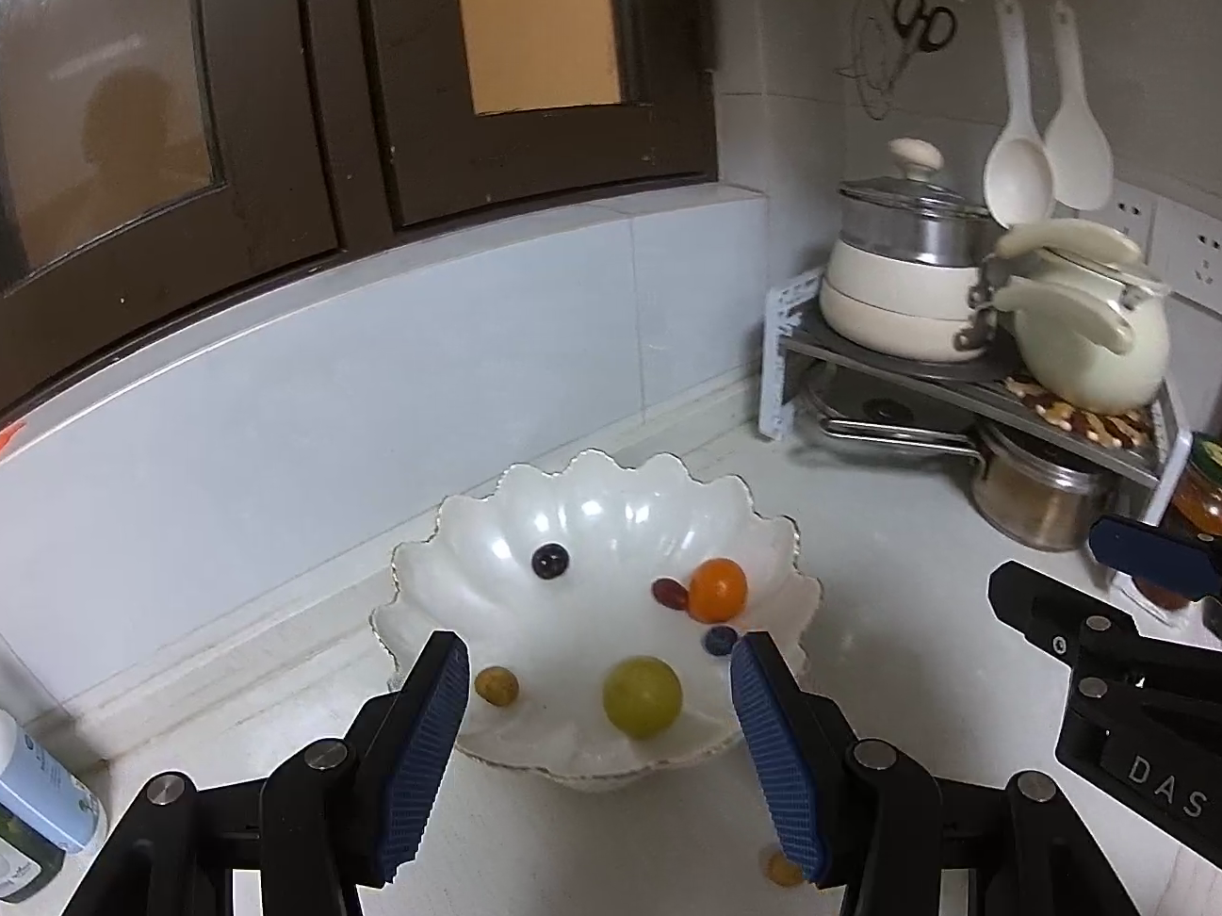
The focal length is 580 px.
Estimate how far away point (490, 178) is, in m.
0.421
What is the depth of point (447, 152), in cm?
38.9
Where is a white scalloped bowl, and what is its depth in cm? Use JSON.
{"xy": [629, 529], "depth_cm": 47.0}
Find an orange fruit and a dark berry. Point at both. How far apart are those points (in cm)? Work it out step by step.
Orange fruit: at (718, 588), depth ~ 38.3 cm
Dark berry: at (550, 559), depth ~ 44.4 cm
Difference across the image ~ 11.8 cm
Depth difference = 44.4 - 38.3 = 6.1 cm
Total distance = sqrt(difference across the image**2 + depth difference**2) = sqrt(11.8**2 + 6.1**2) = 13.3 cm
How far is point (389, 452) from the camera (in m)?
0.408
